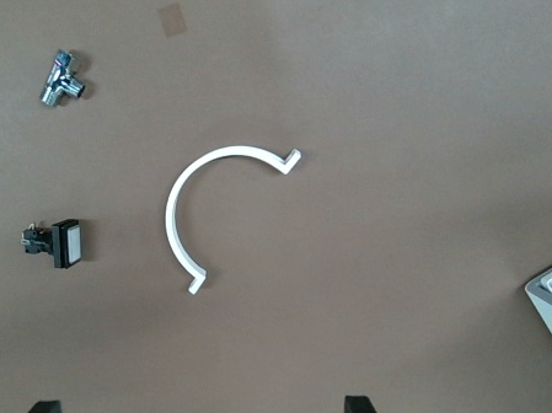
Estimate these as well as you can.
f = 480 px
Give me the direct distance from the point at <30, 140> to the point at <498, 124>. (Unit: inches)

Roughly 20.2in in a straight line.

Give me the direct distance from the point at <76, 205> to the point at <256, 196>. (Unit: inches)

Roughly 8.0in in a straight line.

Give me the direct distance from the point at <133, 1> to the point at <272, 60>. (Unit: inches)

Roughly 6.1in in a straight line.

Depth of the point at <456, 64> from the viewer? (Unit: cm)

Depth: 52.6cm.

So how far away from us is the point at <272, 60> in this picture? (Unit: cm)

About 50.9cm.

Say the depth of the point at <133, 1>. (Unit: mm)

Roughly 487mm from the viewpoint.

